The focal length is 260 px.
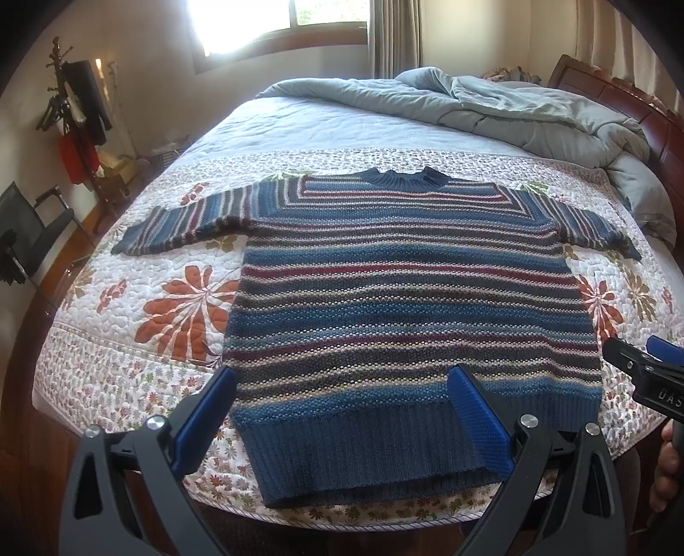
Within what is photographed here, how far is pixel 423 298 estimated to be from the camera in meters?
0.305

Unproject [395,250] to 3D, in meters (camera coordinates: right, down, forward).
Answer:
(0.073, -0.056, 0.356)

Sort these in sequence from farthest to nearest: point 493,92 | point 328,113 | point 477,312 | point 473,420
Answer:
point 328,113
point 493,92
point 477,312
point 473,420

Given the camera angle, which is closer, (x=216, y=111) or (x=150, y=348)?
(x=150, y=348)

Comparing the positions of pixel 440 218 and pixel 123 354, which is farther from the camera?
pixel 440 218

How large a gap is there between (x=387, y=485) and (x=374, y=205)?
1.345 feet

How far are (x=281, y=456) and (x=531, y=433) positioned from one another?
214mm

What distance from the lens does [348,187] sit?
1.594 feet

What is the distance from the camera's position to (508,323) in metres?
0.278

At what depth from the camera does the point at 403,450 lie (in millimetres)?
206

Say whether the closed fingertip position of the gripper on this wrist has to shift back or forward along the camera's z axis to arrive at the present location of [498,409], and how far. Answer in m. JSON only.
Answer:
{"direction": "back", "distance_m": 0.056}

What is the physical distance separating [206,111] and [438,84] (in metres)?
1.810

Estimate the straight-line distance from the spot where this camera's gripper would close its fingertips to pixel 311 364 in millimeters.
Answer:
145

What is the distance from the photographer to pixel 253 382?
0.253m

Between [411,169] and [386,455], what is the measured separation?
57.8 cm

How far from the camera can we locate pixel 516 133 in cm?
64.4

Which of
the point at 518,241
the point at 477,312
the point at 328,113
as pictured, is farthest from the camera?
the point at 328,113

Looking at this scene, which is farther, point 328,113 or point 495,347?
point 328,113

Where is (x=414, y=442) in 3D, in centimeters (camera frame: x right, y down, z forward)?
(6.7, 14.2, 20.9)

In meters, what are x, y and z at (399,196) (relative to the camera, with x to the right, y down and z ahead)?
(0.105, -0.174, 0.455)

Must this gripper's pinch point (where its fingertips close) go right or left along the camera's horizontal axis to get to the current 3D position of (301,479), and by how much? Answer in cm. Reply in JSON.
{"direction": "left", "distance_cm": 3.7}

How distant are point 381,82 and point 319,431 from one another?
1454 mm

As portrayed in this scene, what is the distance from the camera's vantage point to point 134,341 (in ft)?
0.942

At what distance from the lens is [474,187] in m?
0.480

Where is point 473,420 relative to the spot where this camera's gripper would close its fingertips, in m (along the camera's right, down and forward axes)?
(0.052, 0.016, -0.046)

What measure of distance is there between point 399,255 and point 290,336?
180 mm

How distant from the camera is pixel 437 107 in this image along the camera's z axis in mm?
773
